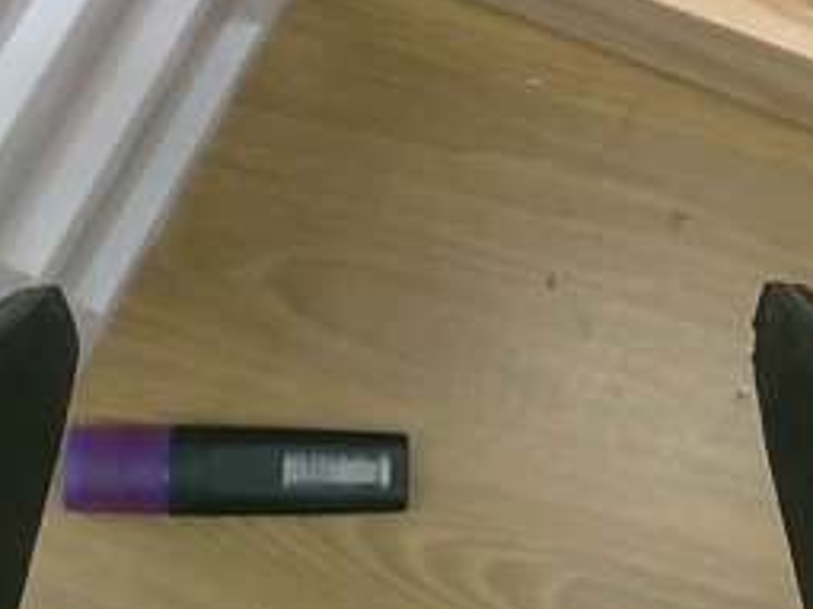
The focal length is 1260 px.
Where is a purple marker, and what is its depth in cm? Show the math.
Pixel: (125, 470)
Opposite edges: (235, 428), (235, 514)
Apparent size = 514 - 428 = 86 px
Real size ≈ 2.6 cm
Depth = focal length * real size / apparent size = 1260 * 2.6 / 86 = 38.1 cm
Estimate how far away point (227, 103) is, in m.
0.42
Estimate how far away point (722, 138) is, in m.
0.43
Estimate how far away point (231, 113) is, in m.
0.43
